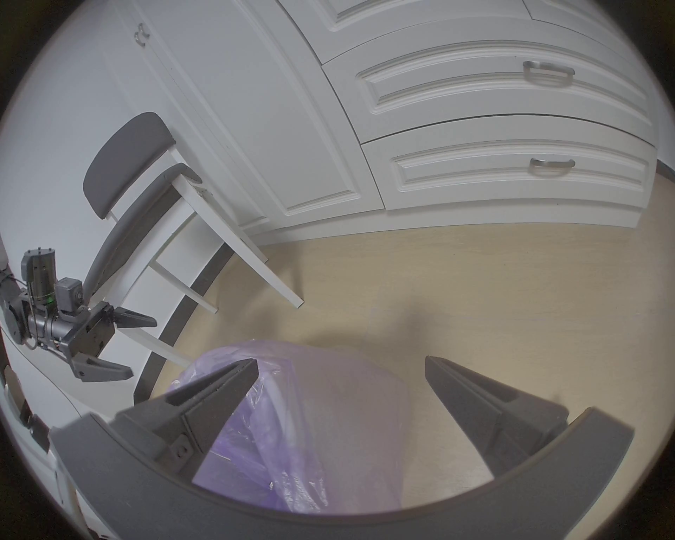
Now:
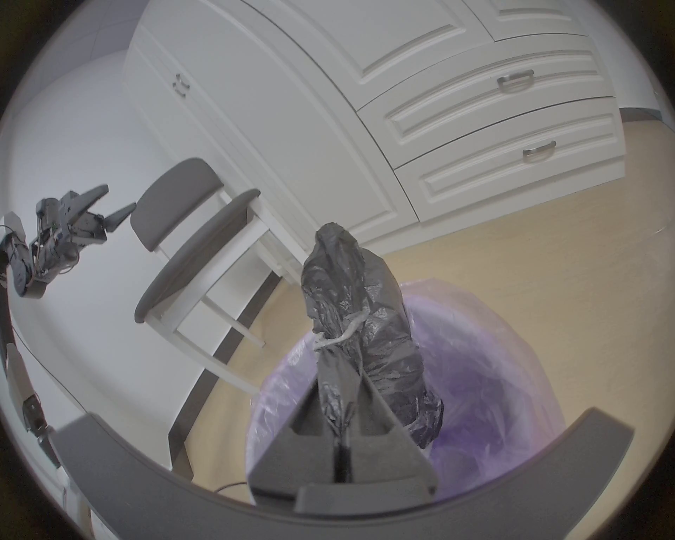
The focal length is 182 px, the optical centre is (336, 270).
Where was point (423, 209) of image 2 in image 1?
[392, 196]
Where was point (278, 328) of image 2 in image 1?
[231, 296]
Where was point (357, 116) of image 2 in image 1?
[322, 70]
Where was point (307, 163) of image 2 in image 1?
[261, 123]
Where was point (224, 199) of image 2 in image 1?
[175, 158]
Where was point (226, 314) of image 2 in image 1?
[178, 282]
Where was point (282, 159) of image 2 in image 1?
[234, 116]
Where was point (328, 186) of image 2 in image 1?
[284, 152]
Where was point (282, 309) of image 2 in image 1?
[238, 276]
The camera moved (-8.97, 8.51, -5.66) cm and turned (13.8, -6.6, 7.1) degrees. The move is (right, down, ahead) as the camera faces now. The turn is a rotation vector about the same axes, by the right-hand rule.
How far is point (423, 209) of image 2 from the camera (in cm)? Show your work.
Same point in image 1: (392, 196)
Lens distortion: too large to triangulate
Estimated depth ~ 50.0 cm
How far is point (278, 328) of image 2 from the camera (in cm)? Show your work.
Same point in image 1: (231, 296)
Lens distortion: too large to triangulate
Estimated depth ~ 79.7 cm
